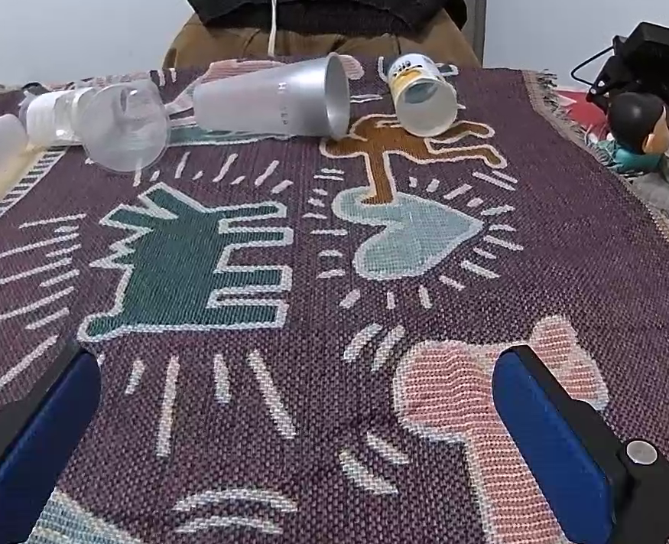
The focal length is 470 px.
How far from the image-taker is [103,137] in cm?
38.1

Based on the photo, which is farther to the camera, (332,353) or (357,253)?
(357,253)

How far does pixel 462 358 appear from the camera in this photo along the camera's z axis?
236 millimetres

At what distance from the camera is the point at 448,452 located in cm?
19.9

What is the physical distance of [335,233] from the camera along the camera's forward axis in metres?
0.329

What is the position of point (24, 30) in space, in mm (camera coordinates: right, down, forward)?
(-1313, -994, 1483)

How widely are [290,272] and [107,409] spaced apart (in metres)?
0.140

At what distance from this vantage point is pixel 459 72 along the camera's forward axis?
22.02 inches

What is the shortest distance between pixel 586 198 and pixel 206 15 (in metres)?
0.683

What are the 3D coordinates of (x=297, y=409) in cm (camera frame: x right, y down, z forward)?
(-1.7, 6.6, 21.9)

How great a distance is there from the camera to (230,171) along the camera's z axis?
15.99 inches

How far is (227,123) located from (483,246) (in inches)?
11.28

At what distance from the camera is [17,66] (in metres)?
1.579

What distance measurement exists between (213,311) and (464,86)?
0.436 metres

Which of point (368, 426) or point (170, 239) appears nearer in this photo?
point (368, 426)

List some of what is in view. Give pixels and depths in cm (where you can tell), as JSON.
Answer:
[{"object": "patterned purple cloth", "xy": [287, 317], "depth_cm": 26.5}, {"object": "clear cup", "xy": [127, 126]}, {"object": "doll", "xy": [639, 134], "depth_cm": 34.9}, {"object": "long frosted cup", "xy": [276, 107], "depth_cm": 41.9}, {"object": "small yellow-and-white cup", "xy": [421, 96], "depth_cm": 42.8}]

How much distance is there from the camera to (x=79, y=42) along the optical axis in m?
1.566

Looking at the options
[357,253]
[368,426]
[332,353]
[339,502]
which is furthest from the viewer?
[357,253]
